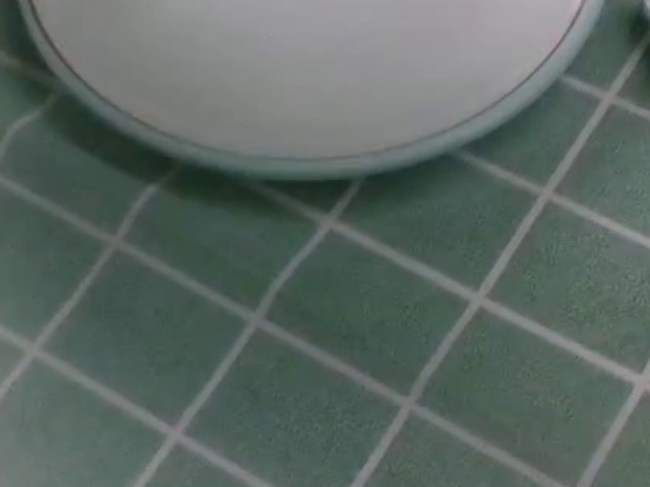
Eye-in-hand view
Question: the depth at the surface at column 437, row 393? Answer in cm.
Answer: Approx. 37.8 cm

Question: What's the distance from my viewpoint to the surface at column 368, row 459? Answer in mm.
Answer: Approx. 369 mm

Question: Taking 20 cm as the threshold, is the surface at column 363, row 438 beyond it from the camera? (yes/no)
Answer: Yes

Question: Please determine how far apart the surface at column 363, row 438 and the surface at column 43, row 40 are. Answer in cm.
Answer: Approx. 15.4 cm

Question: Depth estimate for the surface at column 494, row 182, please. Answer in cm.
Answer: Approx. 41.1 cm

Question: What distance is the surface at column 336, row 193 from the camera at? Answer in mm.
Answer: Approx. 411 mm

